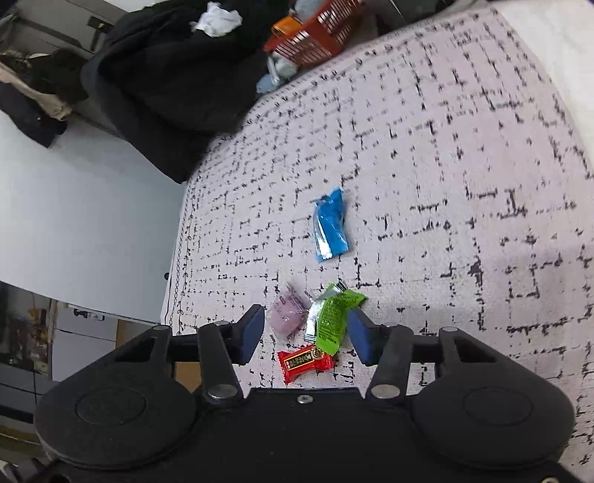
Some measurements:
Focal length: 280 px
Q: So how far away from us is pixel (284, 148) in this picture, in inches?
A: 14.2 inches or so.
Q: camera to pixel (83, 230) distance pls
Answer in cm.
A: Estimated at 102.8 centimeters.
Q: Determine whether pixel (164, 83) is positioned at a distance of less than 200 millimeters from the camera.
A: No
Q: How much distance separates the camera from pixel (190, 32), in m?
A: Close to 0.412 meters.
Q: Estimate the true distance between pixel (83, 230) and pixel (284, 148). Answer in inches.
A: I'd say 49.0 inches.
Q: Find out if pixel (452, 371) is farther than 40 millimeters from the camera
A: Yes
